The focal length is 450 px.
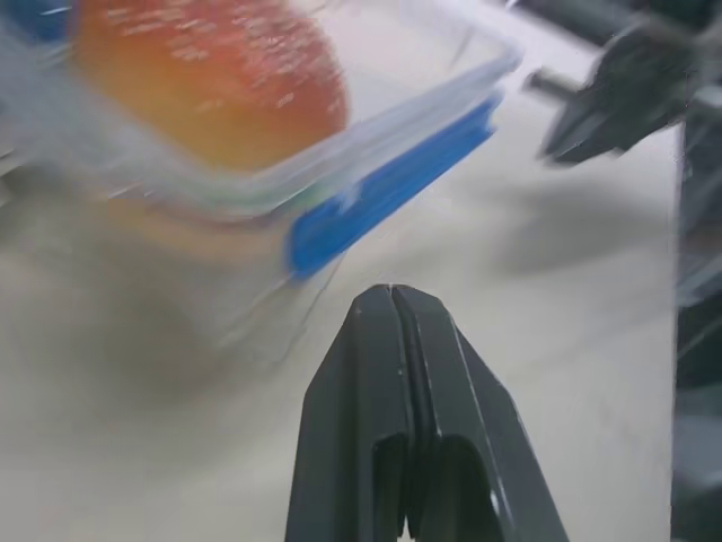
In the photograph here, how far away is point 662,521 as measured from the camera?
0.585 feet

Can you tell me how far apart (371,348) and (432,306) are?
16mm

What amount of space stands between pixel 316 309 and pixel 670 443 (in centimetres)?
17.7

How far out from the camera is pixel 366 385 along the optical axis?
0.207 feet

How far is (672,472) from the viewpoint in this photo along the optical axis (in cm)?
20.1

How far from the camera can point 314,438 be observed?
0.201 feet

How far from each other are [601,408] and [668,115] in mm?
178

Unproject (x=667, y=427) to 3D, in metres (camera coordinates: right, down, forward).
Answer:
(0.146, 0.074, 0.210)

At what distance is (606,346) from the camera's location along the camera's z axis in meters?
0.237

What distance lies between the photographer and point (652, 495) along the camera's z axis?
0.606 ft

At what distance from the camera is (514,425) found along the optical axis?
0.061 metres

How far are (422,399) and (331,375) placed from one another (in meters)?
0.015

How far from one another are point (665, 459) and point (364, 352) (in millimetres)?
203

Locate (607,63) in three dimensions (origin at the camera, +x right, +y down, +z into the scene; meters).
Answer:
(0.141, -0.120, 0.251)

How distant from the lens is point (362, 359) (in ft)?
0.219

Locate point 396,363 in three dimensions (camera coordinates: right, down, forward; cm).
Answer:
(0.5, 1.4, 6.7)

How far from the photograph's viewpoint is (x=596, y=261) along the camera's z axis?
283 mm
